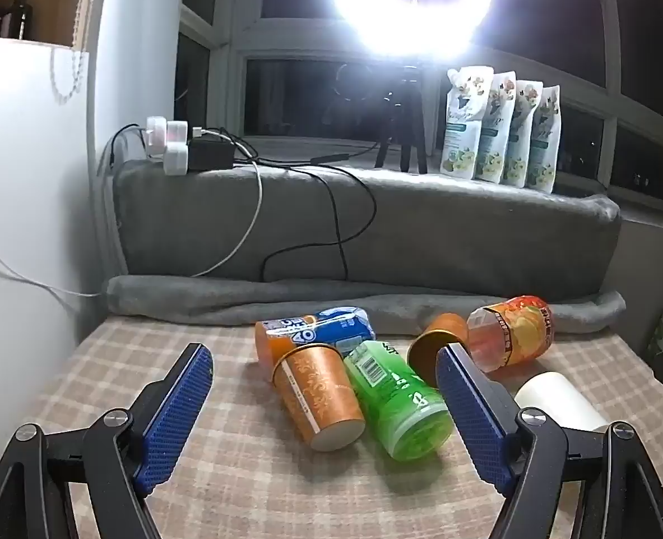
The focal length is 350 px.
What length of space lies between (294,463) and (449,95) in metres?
0.692

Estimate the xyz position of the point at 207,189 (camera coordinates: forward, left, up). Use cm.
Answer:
(43.3, 16.7, 10.6)

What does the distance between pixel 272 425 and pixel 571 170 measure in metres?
1.532

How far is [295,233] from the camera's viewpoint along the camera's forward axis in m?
0.457

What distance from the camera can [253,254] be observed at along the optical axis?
46.9cm

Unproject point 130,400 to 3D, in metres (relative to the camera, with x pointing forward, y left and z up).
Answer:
(0.297, 0.207, -0.138)

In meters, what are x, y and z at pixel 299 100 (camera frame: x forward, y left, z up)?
(1.121, 0.112, 0.598)

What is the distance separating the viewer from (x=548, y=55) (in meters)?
0.991

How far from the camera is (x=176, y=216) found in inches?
17.54

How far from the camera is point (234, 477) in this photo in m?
0.240

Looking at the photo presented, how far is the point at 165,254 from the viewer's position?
468 mm

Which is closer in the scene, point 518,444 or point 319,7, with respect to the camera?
point 518,444

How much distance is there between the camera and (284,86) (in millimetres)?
1093

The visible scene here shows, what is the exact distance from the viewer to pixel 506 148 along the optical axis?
0.578 meters

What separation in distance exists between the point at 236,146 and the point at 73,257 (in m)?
0.296

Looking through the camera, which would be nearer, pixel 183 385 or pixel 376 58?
pixel 183 385

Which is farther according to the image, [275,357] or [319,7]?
[319,7]

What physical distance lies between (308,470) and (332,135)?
1126mm

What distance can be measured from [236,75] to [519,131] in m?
0.922

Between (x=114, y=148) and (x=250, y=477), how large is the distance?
50.0 centimetres

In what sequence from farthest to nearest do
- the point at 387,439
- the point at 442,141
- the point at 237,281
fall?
the point at 442,141 > the point at 237,281 > the point at 387,439

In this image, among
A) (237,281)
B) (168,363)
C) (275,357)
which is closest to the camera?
(275,357)

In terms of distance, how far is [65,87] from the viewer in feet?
1.038
